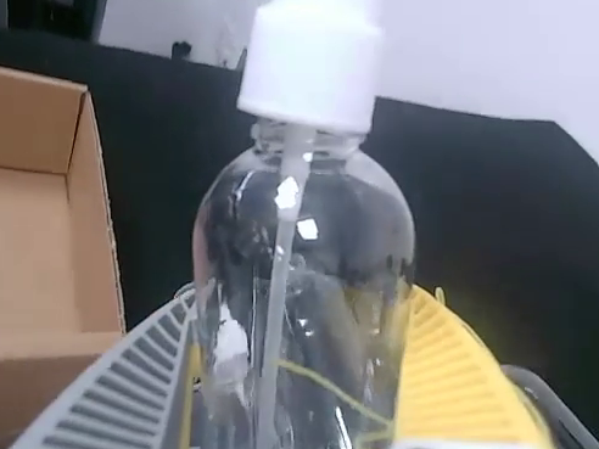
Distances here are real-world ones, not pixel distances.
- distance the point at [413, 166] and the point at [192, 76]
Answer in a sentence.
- A straight line from the point at [413, 166] to the point at [192, 76] would be 197 mm long.
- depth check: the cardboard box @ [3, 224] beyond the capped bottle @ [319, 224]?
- Yes
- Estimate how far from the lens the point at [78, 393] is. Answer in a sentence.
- The photo places the point at [78, 393] at a depth of 88 mm.
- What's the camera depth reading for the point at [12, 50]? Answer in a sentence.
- Relative to the camera, the point at [12, 50] sits at a depth of 372 mm.
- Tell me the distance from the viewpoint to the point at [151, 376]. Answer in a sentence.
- Along the camera's viewing axis, the point at [151, 376] is 94 mm out.
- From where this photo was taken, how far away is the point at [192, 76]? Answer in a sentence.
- The camera depth at the point at [192, 76] is 443 mm.
